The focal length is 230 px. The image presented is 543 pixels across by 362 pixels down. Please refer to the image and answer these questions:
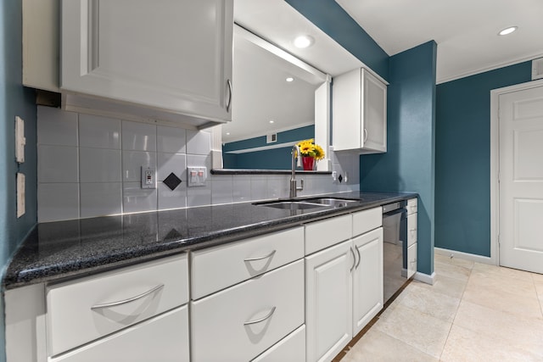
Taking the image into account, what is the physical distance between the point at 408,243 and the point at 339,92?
1.61 metres

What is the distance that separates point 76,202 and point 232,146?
5.99m

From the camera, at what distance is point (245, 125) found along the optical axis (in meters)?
4.88

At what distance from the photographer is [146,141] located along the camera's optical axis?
3.82ft

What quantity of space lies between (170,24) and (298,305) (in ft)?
4.18

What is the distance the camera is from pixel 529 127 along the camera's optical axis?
2508mm

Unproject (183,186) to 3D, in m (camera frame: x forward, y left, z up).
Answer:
(1.30, 0.50, -0.03)

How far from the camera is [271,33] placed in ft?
5.28

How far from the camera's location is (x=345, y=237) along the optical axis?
1.30 metres

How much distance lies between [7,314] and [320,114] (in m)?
2.41

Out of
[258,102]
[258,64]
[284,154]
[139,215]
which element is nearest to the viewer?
[139,215]

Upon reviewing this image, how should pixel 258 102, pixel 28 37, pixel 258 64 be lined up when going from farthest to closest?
pixel 258 102
pixel 258 64
pixel 28 37

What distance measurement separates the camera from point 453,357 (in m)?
1.34

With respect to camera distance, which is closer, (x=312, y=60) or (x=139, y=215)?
(x=139, y=215)

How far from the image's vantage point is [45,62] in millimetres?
679

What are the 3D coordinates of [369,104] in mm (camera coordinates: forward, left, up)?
(2289, -978, 762)

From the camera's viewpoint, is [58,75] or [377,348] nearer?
[58,75]

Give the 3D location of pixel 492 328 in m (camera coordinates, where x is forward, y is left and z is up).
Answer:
(1.58, -1.52, -1.02)

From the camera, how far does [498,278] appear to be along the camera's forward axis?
238cm

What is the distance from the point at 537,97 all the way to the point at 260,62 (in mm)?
2985

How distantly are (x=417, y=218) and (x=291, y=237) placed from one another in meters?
1.94

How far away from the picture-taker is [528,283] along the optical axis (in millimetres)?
2256

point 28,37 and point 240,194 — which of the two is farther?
point 240,194
